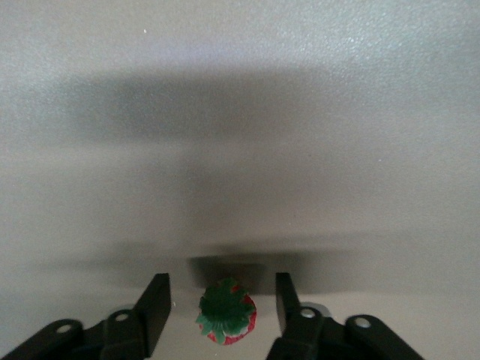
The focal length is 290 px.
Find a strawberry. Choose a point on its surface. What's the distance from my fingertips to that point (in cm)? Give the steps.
Where the fingertips would meet: at (222, 286), depth ≈ 16.4 cm
Strawberry: at (227, 316), depth ≈ 15.1 cm
Ahead = object depth - fingertip depth = 15.1 - 16.4 = -1.3 cm
Right of the fingertips ≈ 0.3 cm
Down from the fingertips ≈ 1.1 cm
Straight-line distance = √(ahead² + right² + down²) = √((-1.3)² + 0.3² + 1.1²) = 1.7 cm
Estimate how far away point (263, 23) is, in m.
0.12
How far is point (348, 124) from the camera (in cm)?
13.1
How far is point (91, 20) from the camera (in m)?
0.13
